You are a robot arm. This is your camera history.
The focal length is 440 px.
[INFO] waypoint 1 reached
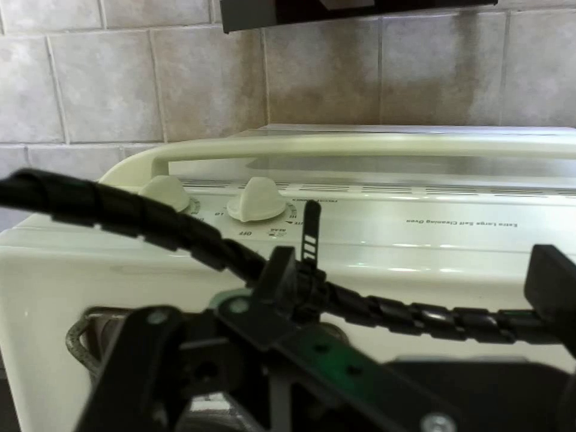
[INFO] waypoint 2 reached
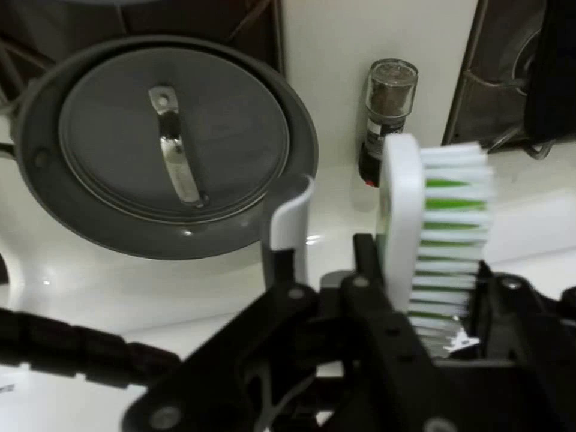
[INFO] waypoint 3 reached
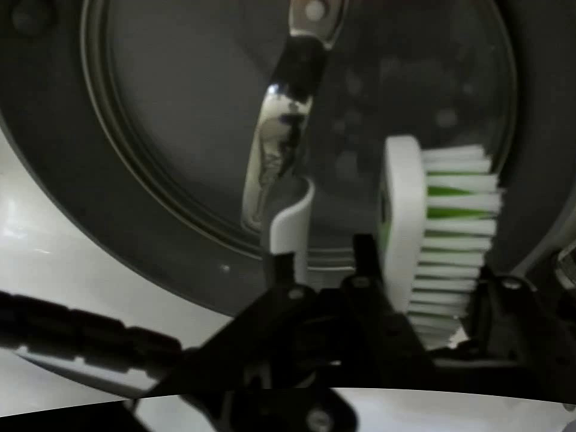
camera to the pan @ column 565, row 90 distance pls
12.9cm
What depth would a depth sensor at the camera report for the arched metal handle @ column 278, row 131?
14.1cm
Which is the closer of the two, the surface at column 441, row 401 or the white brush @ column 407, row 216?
the surface at column 441, row 401
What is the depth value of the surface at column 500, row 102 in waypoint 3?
15.7cm
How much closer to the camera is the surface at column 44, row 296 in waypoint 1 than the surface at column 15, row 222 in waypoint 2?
6.9cm
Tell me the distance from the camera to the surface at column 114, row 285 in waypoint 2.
50.5cm
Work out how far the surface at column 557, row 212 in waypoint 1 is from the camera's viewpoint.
38.2cm
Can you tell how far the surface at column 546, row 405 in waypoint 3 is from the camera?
7.2cm
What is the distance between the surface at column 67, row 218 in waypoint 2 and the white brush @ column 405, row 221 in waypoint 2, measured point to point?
29.7cm
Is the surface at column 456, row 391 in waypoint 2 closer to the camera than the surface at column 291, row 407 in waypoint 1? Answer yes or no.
yes
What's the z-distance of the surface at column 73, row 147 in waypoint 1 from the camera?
108.6cm
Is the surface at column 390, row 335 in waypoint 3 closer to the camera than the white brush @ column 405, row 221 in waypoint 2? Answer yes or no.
yes
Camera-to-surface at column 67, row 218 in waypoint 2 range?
34.8cm
